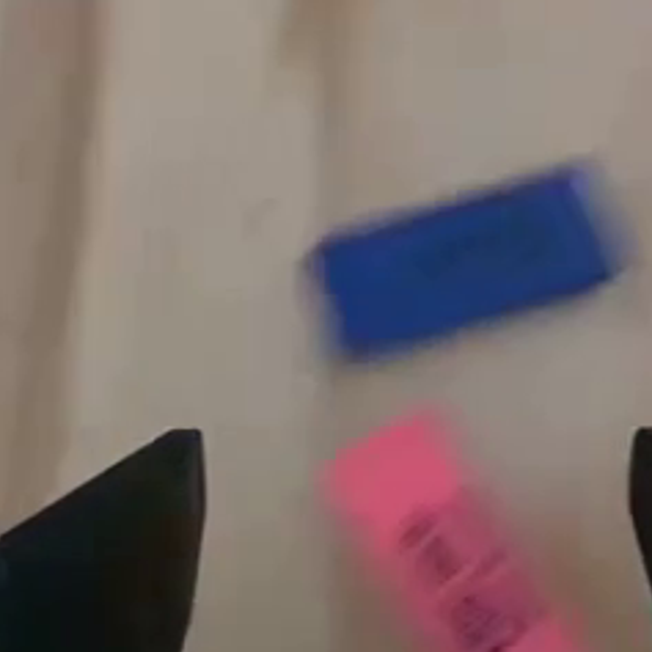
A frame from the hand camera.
[request] To set a sponge in the opposite half of the image from the blue eraser, should the robot put it in the right or left half? Answer in JSON.
[reply] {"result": "left"}
[request] A hand reaching in from which edge of the photo is more likely to knock the blue eraser, right or left? Answer in JSON.
[reply] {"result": "right"}
